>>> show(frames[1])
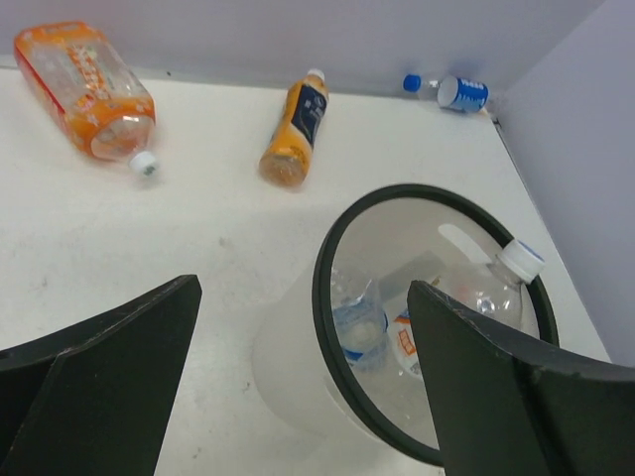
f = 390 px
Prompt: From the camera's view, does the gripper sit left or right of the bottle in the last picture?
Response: right

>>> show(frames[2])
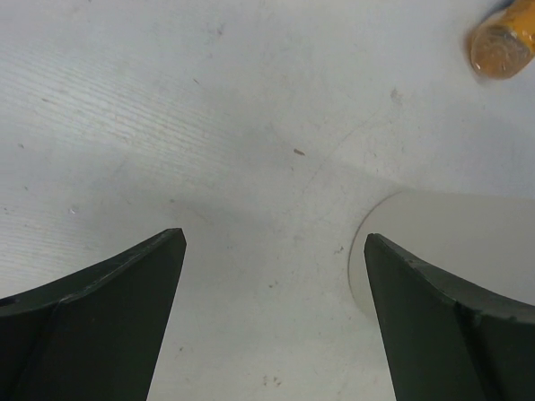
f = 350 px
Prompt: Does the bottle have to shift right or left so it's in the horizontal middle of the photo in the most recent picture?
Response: left

